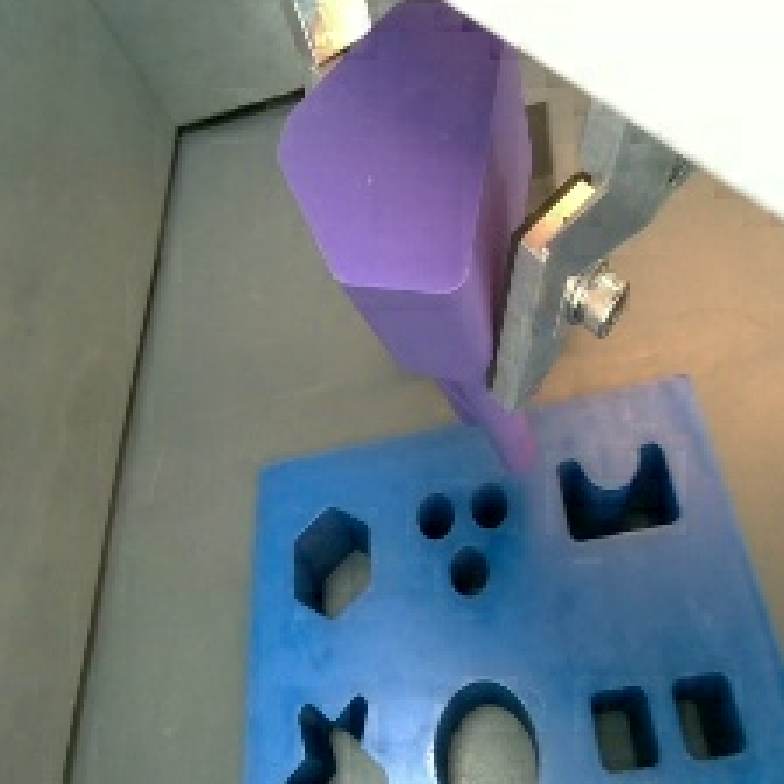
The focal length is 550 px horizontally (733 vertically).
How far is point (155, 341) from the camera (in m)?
0.427
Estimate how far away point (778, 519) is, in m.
0.286
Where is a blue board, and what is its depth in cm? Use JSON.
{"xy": [614, 586], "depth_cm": 24.2}
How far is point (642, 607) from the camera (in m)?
0.237
